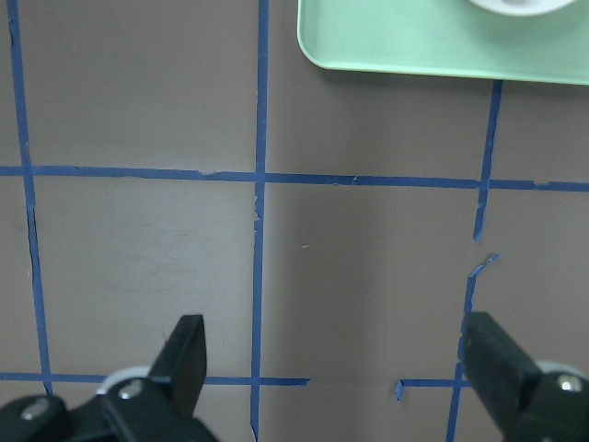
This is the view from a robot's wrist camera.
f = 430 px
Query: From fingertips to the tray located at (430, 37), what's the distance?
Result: 363 millimetres
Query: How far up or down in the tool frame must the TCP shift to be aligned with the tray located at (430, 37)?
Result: up 160 millimetres
